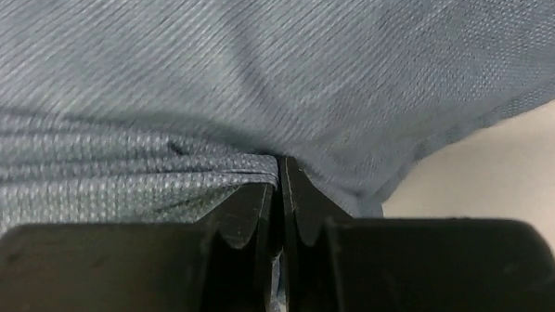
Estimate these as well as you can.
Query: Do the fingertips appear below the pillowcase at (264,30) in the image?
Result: yes
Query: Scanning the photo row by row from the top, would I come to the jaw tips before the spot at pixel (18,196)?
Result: yes
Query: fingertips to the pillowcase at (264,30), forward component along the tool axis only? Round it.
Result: 3 cm
